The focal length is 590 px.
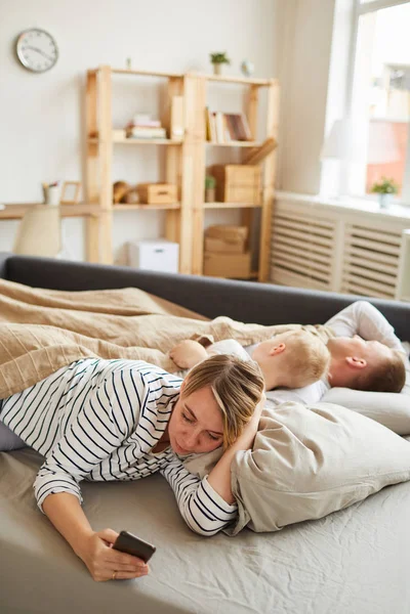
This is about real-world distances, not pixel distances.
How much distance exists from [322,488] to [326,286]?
11.8ft

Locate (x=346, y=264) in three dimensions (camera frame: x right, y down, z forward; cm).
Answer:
(107, -32, 445)

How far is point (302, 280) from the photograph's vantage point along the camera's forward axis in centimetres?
492

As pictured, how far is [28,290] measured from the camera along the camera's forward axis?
2289mm

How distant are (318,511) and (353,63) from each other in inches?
171

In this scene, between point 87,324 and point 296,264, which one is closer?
point 87,324

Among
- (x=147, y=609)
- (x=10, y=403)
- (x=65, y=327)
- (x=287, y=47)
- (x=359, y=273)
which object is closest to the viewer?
(x=147, y=609)

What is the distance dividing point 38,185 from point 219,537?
377 centimetres

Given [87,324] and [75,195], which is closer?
[87,324]

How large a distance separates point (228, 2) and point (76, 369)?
14.2 ft

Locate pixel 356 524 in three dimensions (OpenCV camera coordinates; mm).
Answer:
(323, 466, 1260)

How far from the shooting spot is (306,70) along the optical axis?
499 centimetres

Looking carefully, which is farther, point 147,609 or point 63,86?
point 63,86

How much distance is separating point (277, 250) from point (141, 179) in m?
1.34

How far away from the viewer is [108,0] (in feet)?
14.5

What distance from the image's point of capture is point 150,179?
16.1ft

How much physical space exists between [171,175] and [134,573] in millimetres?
4087

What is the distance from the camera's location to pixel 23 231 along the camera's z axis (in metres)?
3.51

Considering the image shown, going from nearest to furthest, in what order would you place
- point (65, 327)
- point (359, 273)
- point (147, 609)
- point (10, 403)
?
1. point (147, 609)
2. point (10, 403)
3. point (65, 327)
4. point (359, 273)

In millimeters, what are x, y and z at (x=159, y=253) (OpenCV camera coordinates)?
(-361, -426, 4660)

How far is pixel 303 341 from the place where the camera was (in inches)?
67.7

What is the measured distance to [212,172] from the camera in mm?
5129

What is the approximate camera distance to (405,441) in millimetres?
1467
